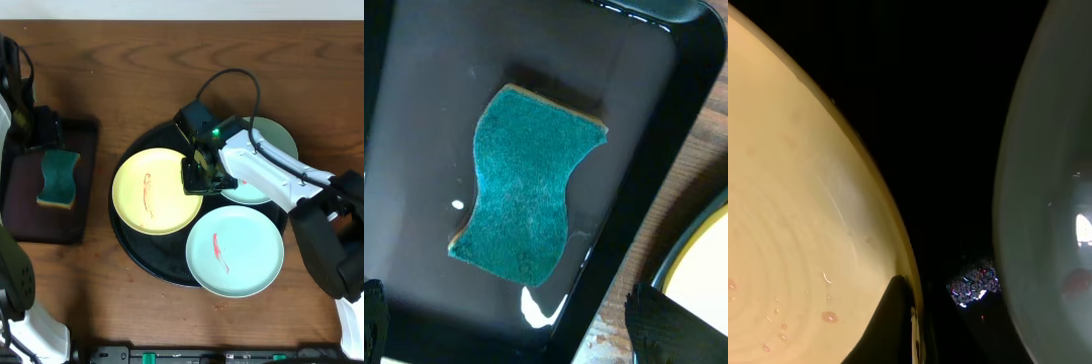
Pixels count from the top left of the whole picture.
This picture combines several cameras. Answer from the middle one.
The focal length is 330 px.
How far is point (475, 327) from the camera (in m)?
0.268
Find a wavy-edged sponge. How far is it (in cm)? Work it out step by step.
Pixel: (525, 187)
Edge pixels: (487, 271), (553, 102)
Size in pixels = sqrt((553 - 487)^2 + (271 - 102)^2) = 181 px
Actual size ≈ 11.6 cm
Depth = focal length * actual size / size in pixels = 330 * 11.6 / 181 = 21.1 cm
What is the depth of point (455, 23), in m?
0.198
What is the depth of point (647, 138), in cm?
21.3
